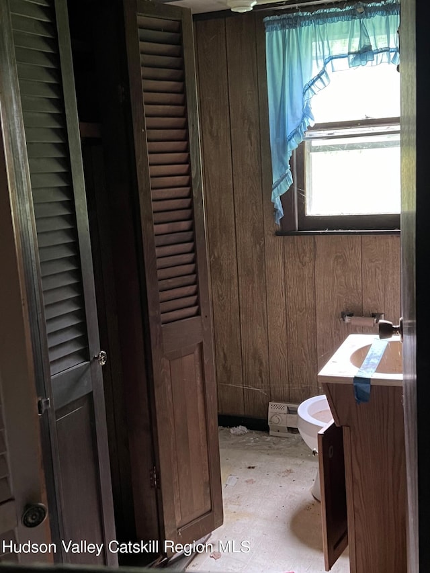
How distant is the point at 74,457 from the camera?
1.73 meters

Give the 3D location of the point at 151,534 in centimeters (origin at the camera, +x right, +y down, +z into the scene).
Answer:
(-24, 92, 223)

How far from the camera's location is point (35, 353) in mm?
1469

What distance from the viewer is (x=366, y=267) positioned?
119 inches

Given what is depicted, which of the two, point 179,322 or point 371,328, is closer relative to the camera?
point 179,322

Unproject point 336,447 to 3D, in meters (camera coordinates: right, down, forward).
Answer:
(0.41, 0.55, 2.04)

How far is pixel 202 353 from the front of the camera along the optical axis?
2.29 meters

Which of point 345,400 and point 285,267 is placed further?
point 285,267

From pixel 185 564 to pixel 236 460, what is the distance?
2.90 feet

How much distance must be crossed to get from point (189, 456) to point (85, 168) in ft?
3.73

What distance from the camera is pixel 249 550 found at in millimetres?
2355

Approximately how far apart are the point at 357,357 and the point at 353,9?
1623 mm

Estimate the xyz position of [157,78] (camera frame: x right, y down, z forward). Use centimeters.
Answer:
(-20, -71, 205)

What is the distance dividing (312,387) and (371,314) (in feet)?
1.73

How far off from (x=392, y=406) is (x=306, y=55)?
1765 millimetres

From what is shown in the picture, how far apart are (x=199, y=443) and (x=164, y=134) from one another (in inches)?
45.9

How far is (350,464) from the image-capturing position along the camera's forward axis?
1.98 metres

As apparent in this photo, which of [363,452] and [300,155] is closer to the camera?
[363,452]

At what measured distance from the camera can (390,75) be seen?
2.82 metres

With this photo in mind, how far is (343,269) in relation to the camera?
3076 mm

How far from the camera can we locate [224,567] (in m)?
2.26
